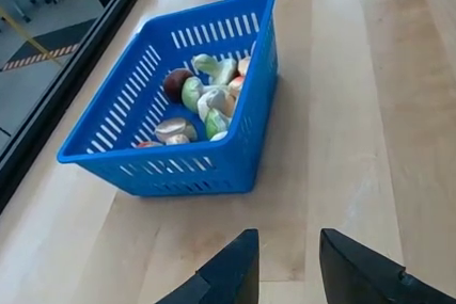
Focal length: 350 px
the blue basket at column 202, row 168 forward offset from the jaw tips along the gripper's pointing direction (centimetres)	8
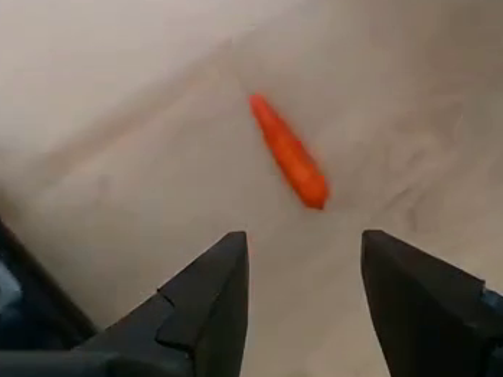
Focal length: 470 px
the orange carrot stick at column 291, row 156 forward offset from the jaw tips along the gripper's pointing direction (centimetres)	10
